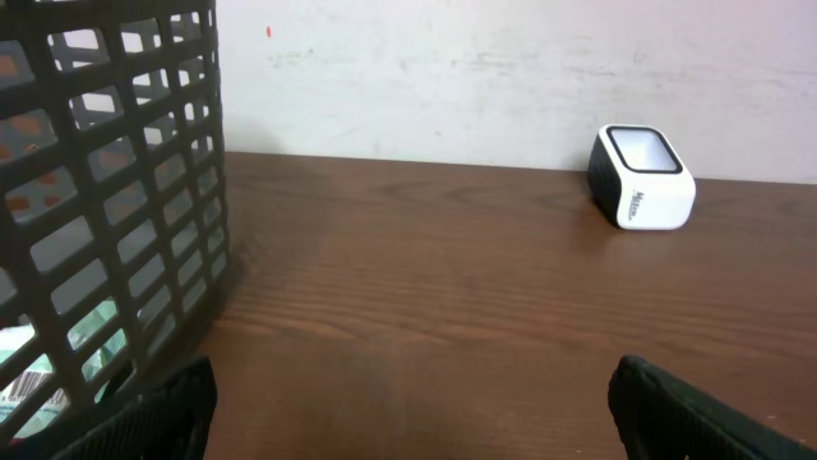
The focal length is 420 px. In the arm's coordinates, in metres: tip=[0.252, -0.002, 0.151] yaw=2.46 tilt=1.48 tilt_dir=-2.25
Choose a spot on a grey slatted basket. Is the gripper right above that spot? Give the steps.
Grey slatted basket: at (115, 235)
Going straight down, the gripper lands: below the image
Gap right in the image ≈ -0.138 m
Gap up in the image ≈ 0.100 m
Image right, in the arm's axes = (cos(yaw), sin(yaw)) = (cos(2.46), sin(2.46)) = (-0.777, 0.630)
Image up, in the arm's axes = (-sin(yaw), cos(yaw)) = (-0.630, -0.777)
Move = gap right · image right + gap up · image up = -0.138 · (-0.777, 0.630) + 0.100 · (-0.630, -0.777) = (0.044, -0.165) m
Goal = tip + move = (0.252, -0.002) + (0.044, -0.165) = (0.296, -0.167) m
Distance to move = √(0.044² + (-0.165)²) = 0.171 m
Lined up (within 0.02 m)? 0.171 ≥ 0.02, so no
